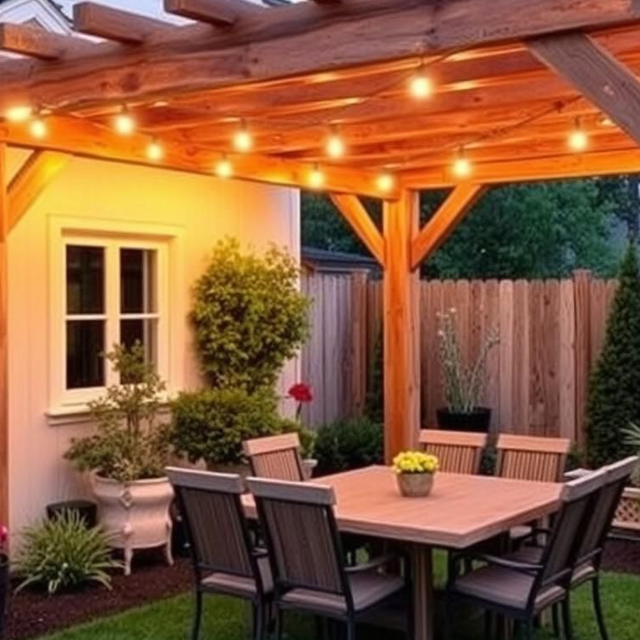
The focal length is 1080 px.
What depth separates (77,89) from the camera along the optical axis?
5320 mm

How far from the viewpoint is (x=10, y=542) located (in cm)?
673

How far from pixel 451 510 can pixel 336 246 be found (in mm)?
14812

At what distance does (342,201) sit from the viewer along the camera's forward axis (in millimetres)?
9181

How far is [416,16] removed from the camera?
13.8ft

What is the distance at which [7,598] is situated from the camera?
19.5 ft

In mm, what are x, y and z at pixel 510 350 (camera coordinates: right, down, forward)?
(1755, 285, 9961)

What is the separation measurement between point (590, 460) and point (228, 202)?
376 cm

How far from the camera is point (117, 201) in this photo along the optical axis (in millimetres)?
7558

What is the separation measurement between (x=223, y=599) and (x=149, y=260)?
2781mm

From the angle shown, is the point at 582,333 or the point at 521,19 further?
the point at 582,333

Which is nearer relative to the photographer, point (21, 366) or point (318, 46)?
point (318, 46)

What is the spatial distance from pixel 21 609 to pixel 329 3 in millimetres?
3736

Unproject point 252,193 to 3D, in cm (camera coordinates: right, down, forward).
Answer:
(-55, -103, 877)

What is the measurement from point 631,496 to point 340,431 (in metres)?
3.23

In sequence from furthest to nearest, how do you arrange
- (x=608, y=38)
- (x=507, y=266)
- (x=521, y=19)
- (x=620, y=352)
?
1. (x=507, y=266)
2. (x=620, y=352)
3. (x=608, y=38)
4. (x=521, y=19)

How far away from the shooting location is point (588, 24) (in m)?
3.75

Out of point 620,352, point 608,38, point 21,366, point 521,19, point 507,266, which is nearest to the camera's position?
point 521,19

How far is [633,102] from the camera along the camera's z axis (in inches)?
141

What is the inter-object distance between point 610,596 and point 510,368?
3.97m

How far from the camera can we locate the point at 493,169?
8.66 metres

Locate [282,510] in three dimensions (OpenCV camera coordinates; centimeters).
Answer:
(-16, 79, 450)

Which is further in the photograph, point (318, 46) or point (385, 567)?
point (385, 567)
